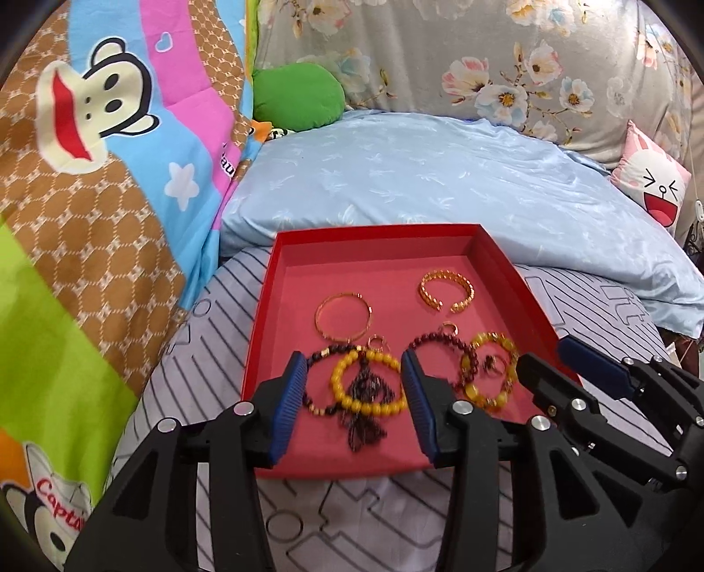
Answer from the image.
Prompt: Which lies at the greater depth: the tassel at (361, 422) or the red box at (263, 308)?
Response: red box

Prompt: Out of point (473, 357) and point (165, 342), which one is the farther away?
Response: point (165, 342)

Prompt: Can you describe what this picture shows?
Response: Black robot grippers with blue fingertips reach toward a red tray of bracelets and rings on a bed with patterned bedding and cushions.

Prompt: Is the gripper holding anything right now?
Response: No, the gripper does not appear to be holding anything.

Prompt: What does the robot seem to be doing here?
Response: It seems to be sorting or picking up jewelry in a tray.

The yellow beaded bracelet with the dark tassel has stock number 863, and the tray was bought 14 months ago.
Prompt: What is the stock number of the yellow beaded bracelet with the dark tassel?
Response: Stock number 863

